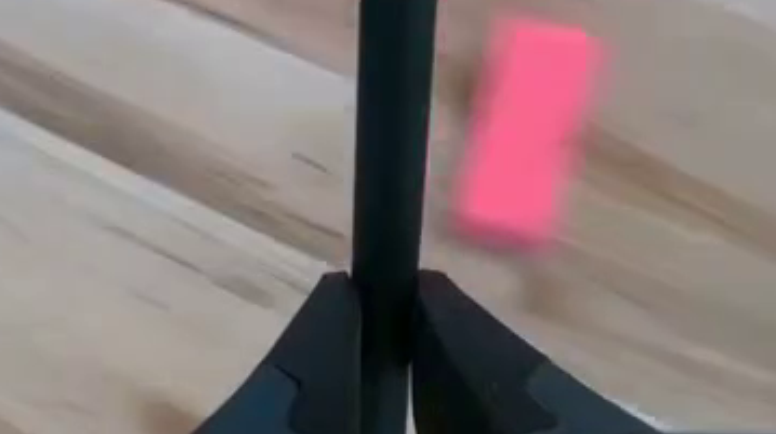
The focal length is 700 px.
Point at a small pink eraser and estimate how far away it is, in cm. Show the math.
Location: (532, 100)
Opposite edges: (495, 243), (552, 23)
Size in the image = √((552 − 495)² + (243 − 23)²) = 227 px
Actual size ≈ 5.0 cm
Depth = focal length × actual size ÷ size in the image = 700 × 5.0 ÷ 227 = 15.4 cm
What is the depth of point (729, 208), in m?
0.148
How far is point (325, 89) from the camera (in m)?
0.164
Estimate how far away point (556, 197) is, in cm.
15.6
